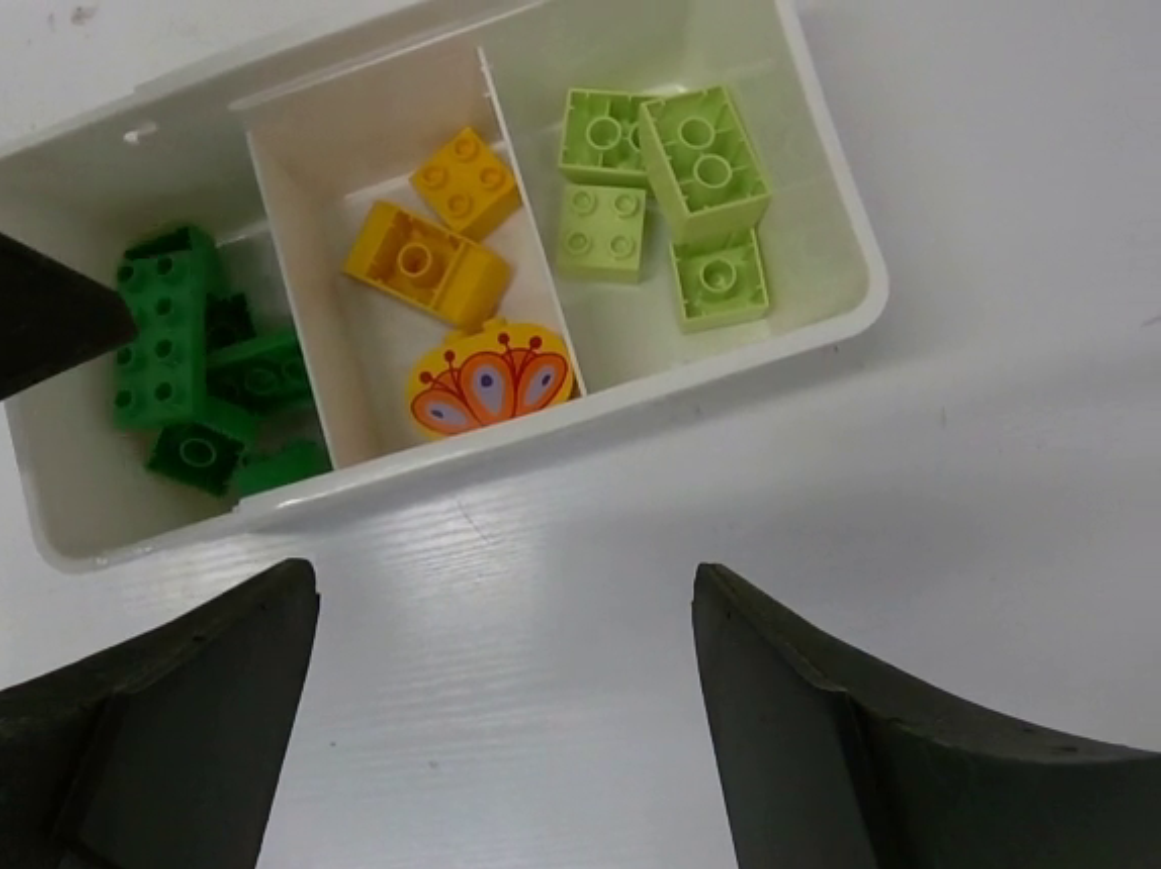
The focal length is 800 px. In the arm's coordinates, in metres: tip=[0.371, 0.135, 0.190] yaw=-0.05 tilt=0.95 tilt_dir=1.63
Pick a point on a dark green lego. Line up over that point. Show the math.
Dark green lego: at (259, 374)
Where the gripper would land: (586, 557)
Error right in the image ≈ -0.123 m
Error up in the image ≈ 0.071 m
Image right, in the arm's axes = (cos(yaw), sin(yaw)) = (cos(-0.05), sin(-0.05)) = (0.999, -0.050)
Image up, in the arm's axes = (-sin(yaw), cos(yaw)) = (0.050, 0.999)
Move = error right · image right + error up · image up = -0.123 · (0.999, -0.050) + 0.071 · (0.050, 0.999) = (-0.119, 0.077) m
Target = tip + move = (0.371, 0.135) + (-0.119, 0.077) = (0.252, 0.212) m
Length of the move = √((-0.119)² + 0.077²) = 0.142 m
Lined up before the move (within 0.02 m)? 0.142 ≥ 0.02, so no
